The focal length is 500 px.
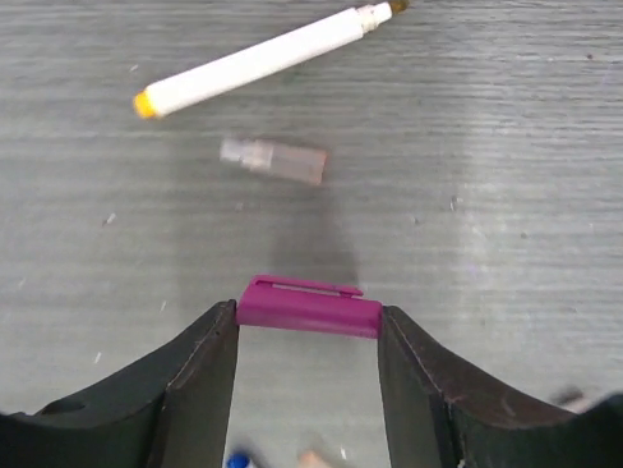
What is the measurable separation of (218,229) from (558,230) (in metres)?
0.116

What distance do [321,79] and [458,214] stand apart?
63 millimetres

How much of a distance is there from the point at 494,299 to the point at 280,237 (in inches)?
3.09

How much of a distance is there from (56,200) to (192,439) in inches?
4.39

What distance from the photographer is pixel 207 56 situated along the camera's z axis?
0.160 metres

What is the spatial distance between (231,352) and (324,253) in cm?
5.2

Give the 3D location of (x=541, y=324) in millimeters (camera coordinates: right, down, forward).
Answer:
(83, 32, 177)

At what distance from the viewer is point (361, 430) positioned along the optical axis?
0.612 feet

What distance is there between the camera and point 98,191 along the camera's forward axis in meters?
0.169

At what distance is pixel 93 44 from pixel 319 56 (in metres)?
0.071

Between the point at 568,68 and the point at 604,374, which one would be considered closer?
the point at 568,68

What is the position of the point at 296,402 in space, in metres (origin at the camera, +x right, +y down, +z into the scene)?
(-0.005, 0.063, 0.184)

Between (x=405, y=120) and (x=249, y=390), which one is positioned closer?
(x=405, y=120)

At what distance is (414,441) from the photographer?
0.316ft

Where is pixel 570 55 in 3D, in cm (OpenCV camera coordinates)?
(8.2, -5.6, 15.9)

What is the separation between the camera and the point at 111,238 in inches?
6.78

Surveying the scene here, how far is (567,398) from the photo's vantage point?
0.182 m

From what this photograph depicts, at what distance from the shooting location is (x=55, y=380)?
0.602ft

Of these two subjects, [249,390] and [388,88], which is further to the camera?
[249,390]

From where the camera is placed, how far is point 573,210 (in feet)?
0.553

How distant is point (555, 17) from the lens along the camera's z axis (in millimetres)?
156
